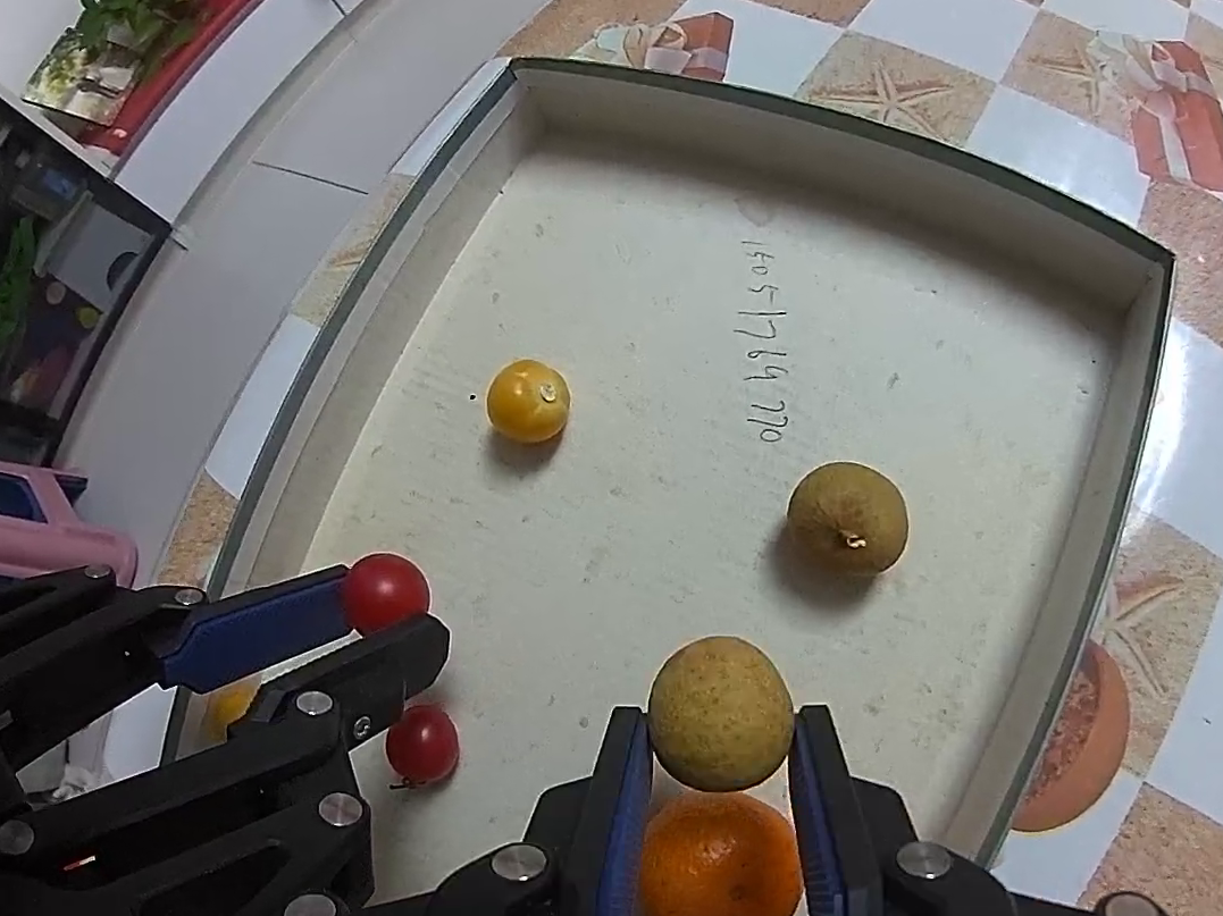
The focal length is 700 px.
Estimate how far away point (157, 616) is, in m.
0.114
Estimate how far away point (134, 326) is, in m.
0.999
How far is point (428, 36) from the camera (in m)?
1.015
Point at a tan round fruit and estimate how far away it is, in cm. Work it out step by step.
Pixel: (718, 709)
Edge pixels: (713, 636), (727, 790)
Apparent span = sqrt((727 - 713)**2 + (790 - 636)**2) = 155 px
Real span ~ 2.6 cm
Depth = focal length * real span / apparent span = 700 * 2.6 / 155 = 11.7 cm
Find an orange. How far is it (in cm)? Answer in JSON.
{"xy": [718, 868], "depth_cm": 13.8}
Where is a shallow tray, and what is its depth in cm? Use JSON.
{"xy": [762, 290], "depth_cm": 19.0}
